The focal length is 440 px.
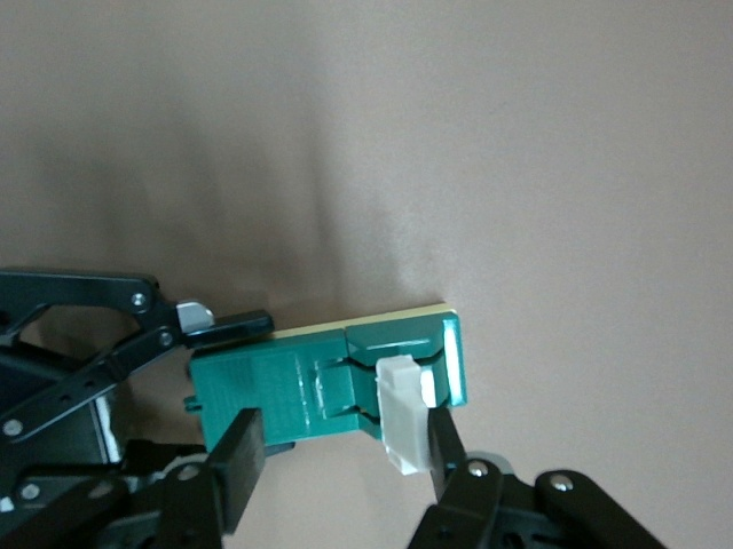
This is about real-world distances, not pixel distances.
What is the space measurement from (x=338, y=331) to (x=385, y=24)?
5.63 inches

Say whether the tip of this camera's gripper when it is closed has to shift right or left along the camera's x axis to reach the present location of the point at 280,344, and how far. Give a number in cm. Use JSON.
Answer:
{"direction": "left", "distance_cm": 2.8}

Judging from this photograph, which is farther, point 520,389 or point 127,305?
point 520,389

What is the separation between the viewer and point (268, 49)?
0.200m

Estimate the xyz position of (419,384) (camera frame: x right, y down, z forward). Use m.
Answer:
(0.017, 0.036, 0.147)

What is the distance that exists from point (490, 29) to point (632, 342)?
17.7 centimetres

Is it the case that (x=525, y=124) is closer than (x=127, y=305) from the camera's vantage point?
No

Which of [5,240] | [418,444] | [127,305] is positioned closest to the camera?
[418,444]

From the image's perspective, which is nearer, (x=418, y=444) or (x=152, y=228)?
(x=418, y=444)

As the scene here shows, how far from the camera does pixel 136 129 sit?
199 millimetres

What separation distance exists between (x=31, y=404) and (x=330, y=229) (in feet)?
0.445

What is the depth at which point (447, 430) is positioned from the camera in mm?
139

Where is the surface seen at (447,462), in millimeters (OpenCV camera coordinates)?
(21, 51, 121)

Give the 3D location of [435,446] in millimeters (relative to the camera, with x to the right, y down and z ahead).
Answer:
(20, 51, 132)

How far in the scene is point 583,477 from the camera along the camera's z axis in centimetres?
11.0

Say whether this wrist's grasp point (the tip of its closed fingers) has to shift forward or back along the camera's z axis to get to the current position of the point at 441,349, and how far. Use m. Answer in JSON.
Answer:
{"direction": "forward", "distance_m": 0.021}

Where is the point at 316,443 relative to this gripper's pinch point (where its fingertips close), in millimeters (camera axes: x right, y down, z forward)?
(-16, 26, 62)

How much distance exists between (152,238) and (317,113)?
0.317 ft

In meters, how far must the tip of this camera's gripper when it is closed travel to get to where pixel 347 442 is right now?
0.069

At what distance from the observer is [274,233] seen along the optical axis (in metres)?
0.211

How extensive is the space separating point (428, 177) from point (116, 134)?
0.145m

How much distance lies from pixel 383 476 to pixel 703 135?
0.242 m

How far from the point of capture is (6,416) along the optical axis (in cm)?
15.6

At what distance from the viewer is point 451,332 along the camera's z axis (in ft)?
0.641

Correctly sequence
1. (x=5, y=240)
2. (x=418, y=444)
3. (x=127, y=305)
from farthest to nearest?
1. (x=5, y=240)
2. (x=127, y=305)
3. (x=418, y=444)

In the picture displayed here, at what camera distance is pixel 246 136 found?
204mm

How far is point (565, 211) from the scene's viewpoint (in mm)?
223
